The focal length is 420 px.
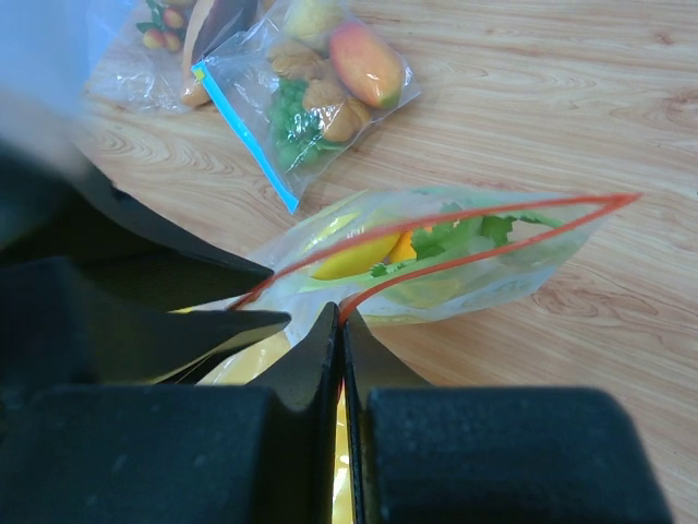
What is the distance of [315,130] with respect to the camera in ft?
1.30

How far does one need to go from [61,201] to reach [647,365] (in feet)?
1.13

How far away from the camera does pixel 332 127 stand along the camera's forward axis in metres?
0.39

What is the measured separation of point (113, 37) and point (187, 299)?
22.99 inches

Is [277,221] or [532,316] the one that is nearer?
[532,316]

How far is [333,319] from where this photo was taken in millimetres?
129

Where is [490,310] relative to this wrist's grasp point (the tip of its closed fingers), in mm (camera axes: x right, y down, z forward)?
(116, 19, 184)

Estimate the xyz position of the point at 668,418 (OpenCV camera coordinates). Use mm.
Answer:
(212, 104, 274)

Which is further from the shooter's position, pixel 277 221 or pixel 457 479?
pixel 277 221

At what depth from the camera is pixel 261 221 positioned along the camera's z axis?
1.426 ft

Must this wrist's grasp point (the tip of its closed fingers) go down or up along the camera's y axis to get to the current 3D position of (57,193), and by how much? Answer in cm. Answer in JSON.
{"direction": "up", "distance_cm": 3.4}

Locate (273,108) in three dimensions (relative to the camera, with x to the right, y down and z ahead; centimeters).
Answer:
(-7.4, -15.7, 43.6)

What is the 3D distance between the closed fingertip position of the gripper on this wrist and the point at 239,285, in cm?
4.1

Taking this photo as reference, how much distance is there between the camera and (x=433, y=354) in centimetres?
33.6

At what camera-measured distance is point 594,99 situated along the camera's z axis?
0.36 metres

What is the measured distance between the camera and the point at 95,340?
6.5 cm

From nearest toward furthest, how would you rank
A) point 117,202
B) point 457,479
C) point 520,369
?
point 457,479 → point 117,202 → point 520,369

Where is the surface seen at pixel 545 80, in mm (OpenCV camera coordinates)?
(185, -165, 383)

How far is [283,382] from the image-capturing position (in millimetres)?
82

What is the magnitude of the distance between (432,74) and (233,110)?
0.21 m

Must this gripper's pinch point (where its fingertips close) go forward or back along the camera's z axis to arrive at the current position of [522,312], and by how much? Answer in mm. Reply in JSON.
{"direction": "forward", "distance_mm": 175}

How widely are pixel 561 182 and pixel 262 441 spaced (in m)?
0.38

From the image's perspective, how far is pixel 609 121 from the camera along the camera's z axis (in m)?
0.35

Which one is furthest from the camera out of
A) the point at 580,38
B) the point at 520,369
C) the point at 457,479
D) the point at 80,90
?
the point at 80,90

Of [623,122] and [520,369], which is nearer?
[520,369]

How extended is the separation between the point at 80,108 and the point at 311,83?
40.9 cm

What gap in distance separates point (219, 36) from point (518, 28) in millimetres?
323
